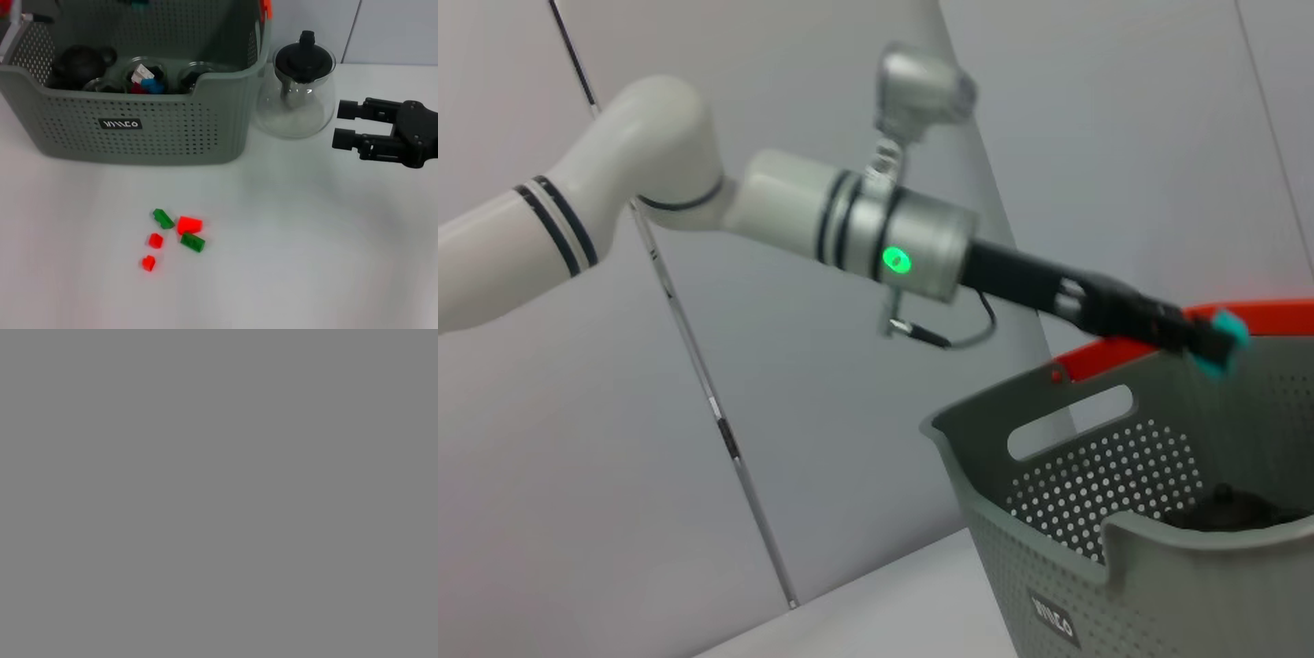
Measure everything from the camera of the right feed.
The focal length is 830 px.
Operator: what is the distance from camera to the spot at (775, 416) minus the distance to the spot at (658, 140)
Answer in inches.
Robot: ~14.3 in
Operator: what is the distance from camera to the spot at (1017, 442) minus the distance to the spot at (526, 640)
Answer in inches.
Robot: ~5.1 in
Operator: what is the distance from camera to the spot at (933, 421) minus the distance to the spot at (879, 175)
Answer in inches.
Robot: ~3.4 in
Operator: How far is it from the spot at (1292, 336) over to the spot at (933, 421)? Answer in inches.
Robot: ~9.9 in
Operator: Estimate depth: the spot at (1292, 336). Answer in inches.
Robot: ~22.6 in
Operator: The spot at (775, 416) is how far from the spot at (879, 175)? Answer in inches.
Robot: ~15.7 in
